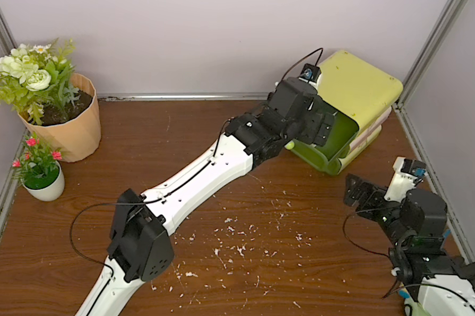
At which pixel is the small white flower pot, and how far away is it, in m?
(51, 191), 0.949 m
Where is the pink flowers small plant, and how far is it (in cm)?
(38, 167), 95.4 cm
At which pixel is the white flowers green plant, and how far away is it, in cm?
(38, 80), 84.4 cm
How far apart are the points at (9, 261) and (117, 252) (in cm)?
46.1
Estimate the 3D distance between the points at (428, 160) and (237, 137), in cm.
80.7
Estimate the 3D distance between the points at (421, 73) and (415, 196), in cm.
65.6
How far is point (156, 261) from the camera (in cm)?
56.3
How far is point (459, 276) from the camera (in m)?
0.577
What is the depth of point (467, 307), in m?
0.520
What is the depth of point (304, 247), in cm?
91.9
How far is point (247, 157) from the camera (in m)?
0.598
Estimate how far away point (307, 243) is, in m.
0.922
